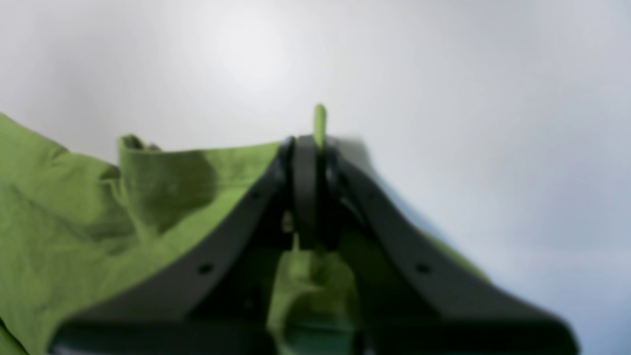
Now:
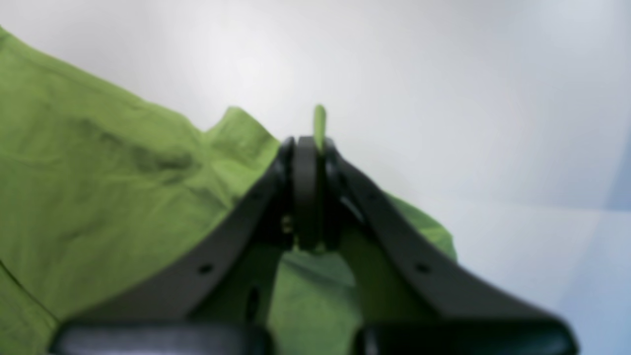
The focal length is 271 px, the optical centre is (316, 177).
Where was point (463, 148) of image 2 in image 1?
[497, 169]
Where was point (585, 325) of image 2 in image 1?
out of view
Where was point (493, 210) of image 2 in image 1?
[551, 261]
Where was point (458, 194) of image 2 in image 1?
[491, 241]
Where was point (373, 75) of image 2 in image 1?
[342, 71]
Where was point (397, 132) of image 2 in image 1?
[388, 156]
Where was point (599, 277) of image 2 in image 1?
out of view
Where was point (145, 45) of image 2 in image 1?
[58, 79]
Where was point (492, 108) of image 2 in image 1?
[546, 97]
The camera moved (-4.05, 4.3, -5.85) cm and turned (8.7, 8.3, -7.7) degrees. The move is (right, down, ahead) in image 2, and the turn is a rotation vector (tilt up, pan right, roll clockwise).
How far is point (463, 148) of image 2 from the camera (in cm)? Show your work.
Same point in image 1: (497, 169)
Lens distortion: small
Corrected for the turn = (497, 169) rotated by (-8.7, -8.3, 7.7) degrees = (444, 230)
Disparity in y = 230 − 148 = 82 px
Pixels from centre = 230 − 177 = 53 px
Depth = (focal length × move down − pixels from centre × move ahead) / disparity = (271 × 4.3 − 53 × (-5.85)) / 82 = (1165.3 − (-310.05)) / 82 = 1475.35 / 82 = 18.0 cm
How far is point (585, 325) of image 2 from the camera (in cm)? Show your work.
Same point in image 1: out of view, so can't triangulate
Estimated depth ≈ 16.6 cm
